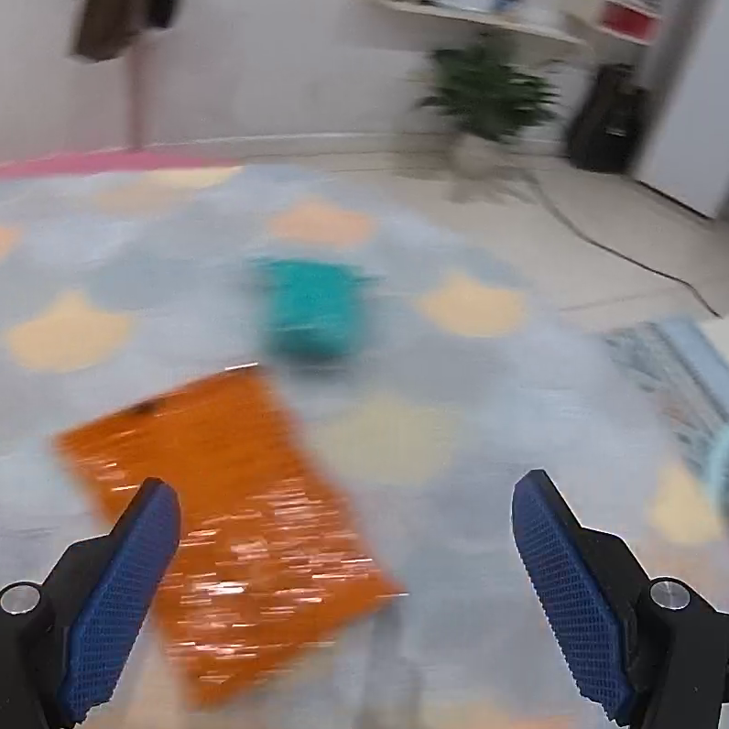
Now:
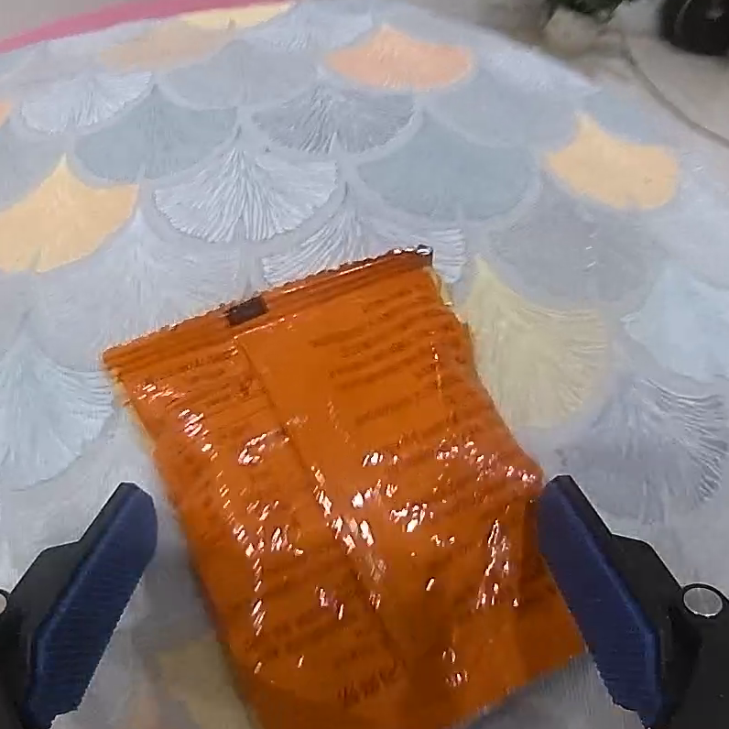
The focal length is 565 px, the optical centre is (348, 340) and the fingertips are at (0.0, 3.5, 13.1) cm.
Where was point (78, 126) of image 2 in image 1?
[80, 260]
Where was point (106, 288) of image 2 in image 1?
[119, 387]
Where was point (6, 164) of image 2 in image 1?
[23, 283]
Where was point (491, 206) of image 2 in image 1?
[375, 338]
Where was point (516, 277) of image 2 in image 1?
[389, 386]
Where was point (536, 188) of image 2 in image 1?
[409, 324]
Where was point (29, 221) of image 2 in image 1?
[50, 332]
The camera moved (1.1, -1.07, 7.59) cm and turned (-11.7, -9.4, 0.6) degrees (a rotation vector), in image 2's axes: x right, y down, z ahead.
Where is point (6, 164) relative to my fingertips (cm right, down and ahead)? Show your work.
Match in image 1: (23, 283)
Lens distortion: too large to triangulate
Depth by eye ≈ 17.5 cm
Right of the camera ≈ -12.7 cm
Down from the camera ≈ -6.6 cm
From the fingertips = (right, down, depth) − fingertips = (-12.7, -6.6, 17.5) − (0.0, 3.5, 13.1) = (-12.7, -10.1, 4.4) cm
Would closing now pinch that exact spot? no
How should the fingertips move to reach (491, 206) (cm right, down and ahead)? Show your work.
Match in image 1: (375, 338)
Lens distortion: too large to triangulate
Depth by eye ≈ 16.9 cm
Right of the camera ≈ 4.5 cm
Down from the camera ≈ -4.2 cm
From the fingertips = (right, down, depth) − fingertips = (4.5, -4.2, 16.9) − (0.0, 3.5, 13.1) = (4.5, -7.7, 3.8) cm
Would closing now pinch that exact spot? no
